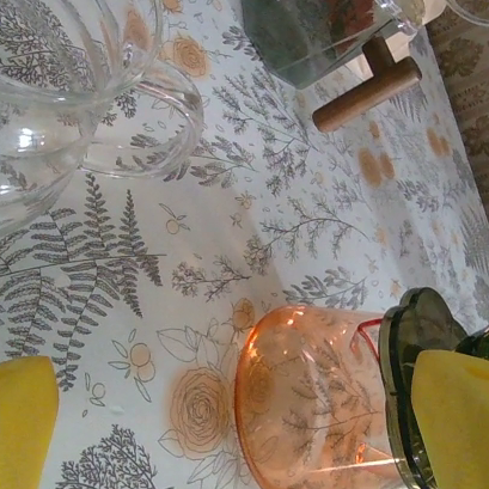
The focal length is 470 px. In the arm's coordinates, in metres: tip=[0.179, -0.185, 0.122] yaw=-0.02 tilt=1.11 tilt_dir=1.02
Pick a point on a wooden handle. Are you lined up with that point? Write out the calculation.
Wooden handle: at (392, 78)
Going straight down, the gripper lands at: (9, 395)
Gap right in the picture ≈ 0.188 m
Gap up in the picture ≈ 0.201 m
Picture right, in the arm's axes = (cos(yaw), sin(yaw)) = (cos(-0.02), sin(-0.02)) = (1.000, -0.020)
Picture up, in the arm's axes = (-sin(yaw), cos(yaw)) = (0.020, 1.000)
Move = gap right * picture right + gap up * picture up = 0.188 * (1.000, -0.020) + 0.201 * (0.020, 1.000) = (0.192, 0.197) m
Target = tip + move = (0.179, -0.185) + (0.192, 0.197) = (0.371, 0.012) m
Distance to move = sqrt(0.192^2 + 0.197^2) = 0.275 m
Lined up (within 0.02 m)? 0.275 >= 0.02, so no
